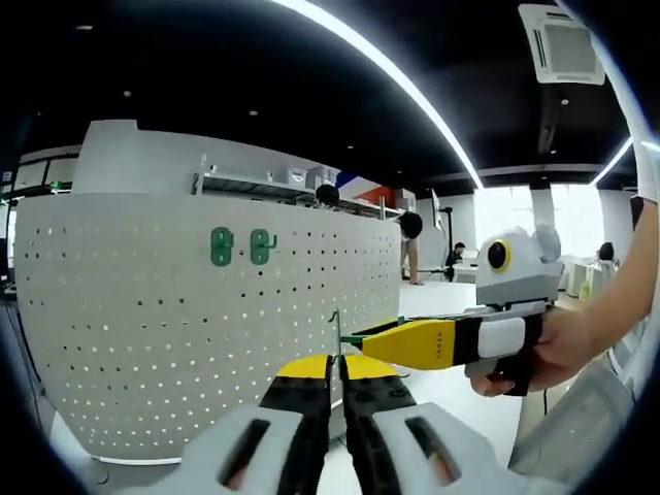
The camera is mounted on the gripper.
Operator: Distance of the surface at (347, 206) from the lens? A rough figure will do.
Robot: 10 ft
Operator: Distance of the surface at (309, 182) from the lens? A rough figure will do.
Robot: 9 ft
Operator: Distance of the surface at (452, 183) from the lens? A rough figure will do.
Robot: 15 ft
